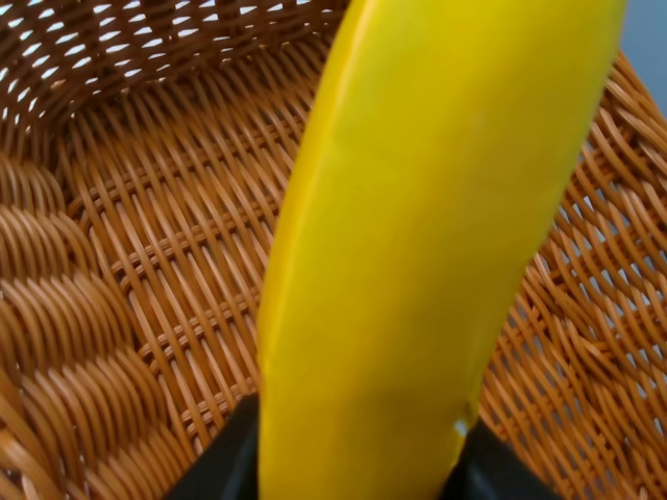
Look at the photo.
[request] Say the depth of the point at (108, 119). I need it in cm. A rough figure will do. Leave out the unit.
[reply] 21
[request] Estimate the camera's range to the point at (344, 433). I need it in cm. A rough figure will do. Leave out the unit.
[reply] 8
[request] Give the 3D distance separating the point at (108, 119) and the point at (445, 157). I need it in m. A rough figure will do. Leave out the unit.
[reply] 0.18
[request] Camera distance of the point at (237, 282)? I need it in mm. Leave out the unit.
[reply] 207
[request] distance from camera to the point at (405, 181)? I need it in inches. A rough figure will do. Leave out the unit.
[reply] 3
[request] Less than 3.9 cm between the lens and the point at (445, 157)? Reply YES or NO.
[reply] NO
